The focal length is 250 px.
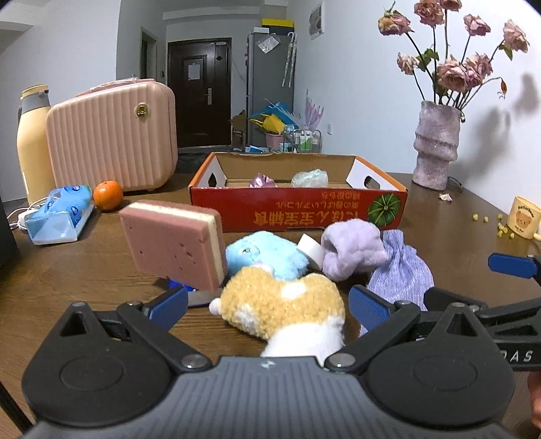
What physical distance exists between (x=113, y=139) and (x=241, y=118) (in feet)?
13.318

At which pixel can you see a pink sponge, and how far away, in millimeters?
(174,243), 202 millimeters

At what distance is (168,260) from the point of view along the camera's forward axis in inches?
8.47

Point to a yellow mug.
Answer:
(524, 223)

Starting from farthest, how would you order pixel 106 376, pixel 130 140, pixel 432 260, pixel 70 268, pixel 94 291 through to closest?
pixel 130 140
pixel 432 260
pixel 70 268
pixel 94 291
pixel 106 376

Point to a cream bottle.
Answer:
(32, 145)

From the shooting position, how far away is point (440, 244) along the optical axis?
34.6 centimetres

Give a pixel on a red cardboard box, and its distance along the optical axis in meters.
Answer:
(298, 211), 0.353 meters

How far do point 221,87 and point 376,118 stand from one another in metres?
3.793

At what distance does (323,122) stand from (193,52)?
336.0 centimetres

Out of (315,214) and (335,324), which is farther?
(315,214)

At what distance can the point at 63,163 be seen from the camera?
0.411 metres

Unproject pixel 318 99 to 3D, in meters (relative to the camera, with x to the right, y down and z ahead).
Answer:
(0.437, -1.121, 2.026)

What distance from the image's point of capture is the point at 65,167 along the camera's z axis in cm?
41.6

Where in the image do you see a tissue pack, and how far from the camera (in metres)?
[61, 214], 0.297 metres

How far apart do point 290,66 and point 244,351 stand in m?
3.146

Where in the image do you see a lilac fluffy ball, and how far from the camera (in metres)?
(352, 250), 0.223 metres

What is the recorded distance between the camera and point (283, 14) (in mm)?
2681

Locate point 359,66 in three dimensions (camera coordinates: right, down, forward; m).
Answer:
(0.556, -0.988, 1.265)

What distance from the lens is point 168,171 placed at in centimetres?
50.1

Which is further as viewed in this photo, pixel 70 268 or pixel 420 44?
pixel 420 44

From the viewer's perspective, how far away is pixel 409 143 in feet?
3.172

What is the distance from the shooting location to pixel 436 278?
27.6 centimetres
